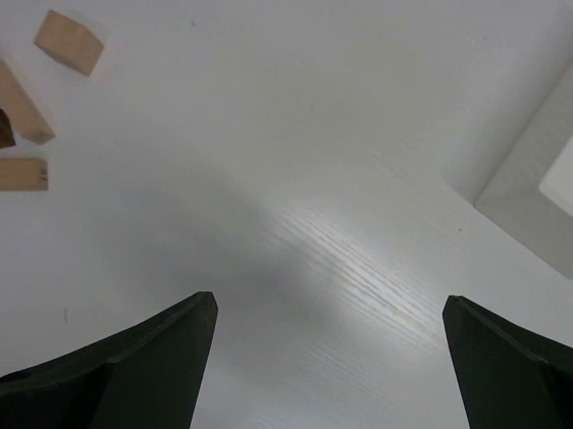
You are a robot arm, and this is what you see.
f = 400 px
Along the tool axis, the tan block located at (68,43) sits beyond the tool tip by 24.5 cm.
The side offset from the fingertips to the tan block located at (68,43) works out to 20.1 cm to the left.
Distance from the claw tips to the pale rectangular block located at (21,173) is estimated at 30.8 cm.
